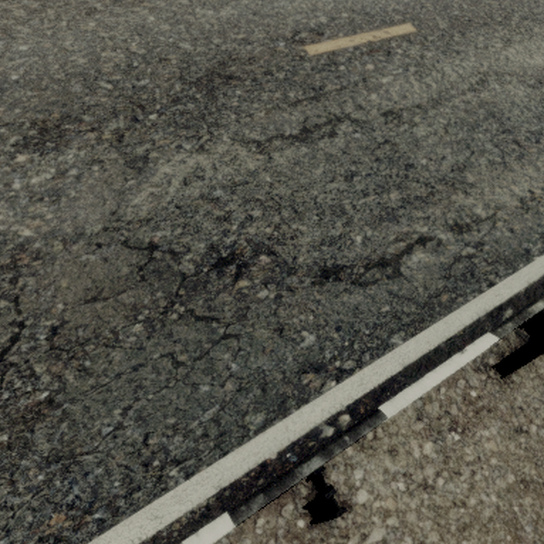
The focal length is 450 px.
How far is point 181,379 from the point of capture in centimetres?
344

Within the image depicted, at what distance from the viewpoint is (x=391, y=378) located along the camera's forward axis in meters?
3.62

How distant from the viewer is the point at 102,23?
17.5ft

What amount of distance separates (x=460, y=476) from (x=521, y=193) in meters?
3.08

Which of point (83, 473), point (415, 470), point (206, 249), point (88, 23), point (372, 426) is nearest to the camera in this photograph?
point (372, 426)

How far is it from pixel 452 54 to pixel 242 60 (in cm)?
286

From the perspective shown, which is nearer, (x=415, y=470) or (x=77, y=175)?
(x=415, y=470)

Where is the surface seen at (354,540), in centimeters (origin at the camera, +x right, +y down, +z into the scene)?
(59, 187, 316)

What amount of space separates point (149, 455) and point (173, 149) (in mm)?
2708

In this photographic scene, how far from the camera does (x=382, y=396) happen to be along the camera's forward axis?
358 centimetres

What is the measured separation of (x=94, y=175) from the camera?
4.22 meters

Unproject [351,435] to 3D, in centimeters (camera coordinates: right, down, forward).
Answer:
(47, 94, 260)

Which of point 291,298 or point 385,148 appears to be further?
point 385,148

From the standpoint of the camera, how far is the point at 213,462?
10.5 feet

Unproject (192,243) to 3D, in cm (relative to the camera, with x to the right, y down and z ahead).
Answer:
(-65, -24, 398)

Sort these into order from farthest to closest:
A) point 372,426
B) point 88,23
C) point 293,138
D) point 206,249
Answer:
point 88,23 → point 293,138 → point 206,249 → point 372,426

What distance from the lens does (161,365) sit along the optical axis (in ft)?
11.4

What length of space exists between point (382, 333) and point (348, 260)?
0.73m

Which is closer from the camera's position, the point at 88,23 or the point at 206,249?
the point at 206,249

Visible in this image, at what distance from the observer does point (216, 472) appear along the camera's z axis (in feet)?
10.5

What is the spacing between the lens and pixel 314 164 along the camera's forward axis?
457 centimetres

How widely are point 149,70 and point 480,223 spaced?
12.6ft

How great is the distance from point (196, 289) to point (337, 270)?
1.21 meters
